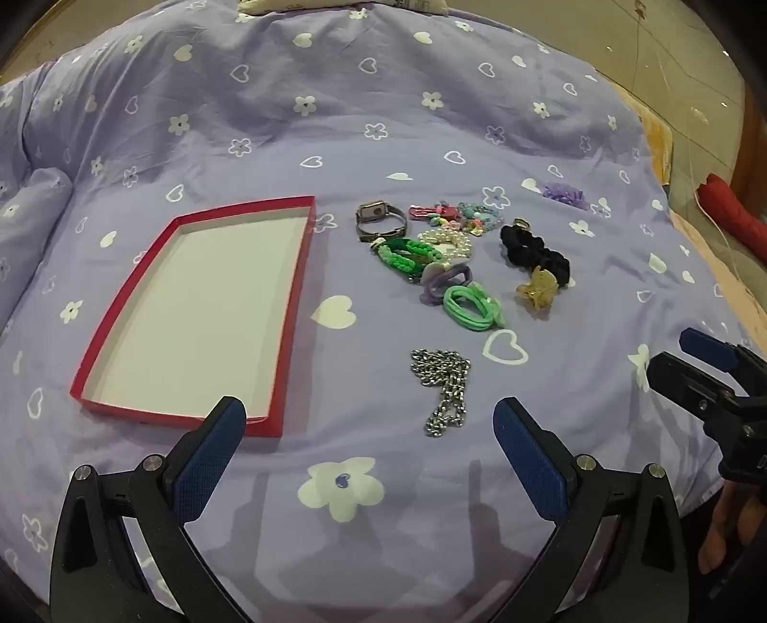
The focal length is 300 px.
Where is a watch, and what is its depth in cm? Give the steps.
Position in the image: (368, 213)
Edges: (356, 224), (405, 216)
Apparent size = sqrt((405 - 356)^2 + (224 - 216)^2) = 50 px
Physical size: about 6.0 cm
Distance = focal length * physical size / apparent size = 300 * 6.0 / 50 = 36.0 cm
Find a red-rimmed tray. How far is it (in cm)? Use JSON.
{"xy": [201, 323], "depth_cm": 24.4}
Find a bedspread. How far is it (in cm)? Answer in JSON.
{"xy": [192, 107], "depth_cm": 36.5}
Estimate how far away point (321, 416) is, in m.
0.18
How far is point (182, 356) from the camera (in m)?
0.22
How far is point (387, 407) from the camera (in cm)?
18.3
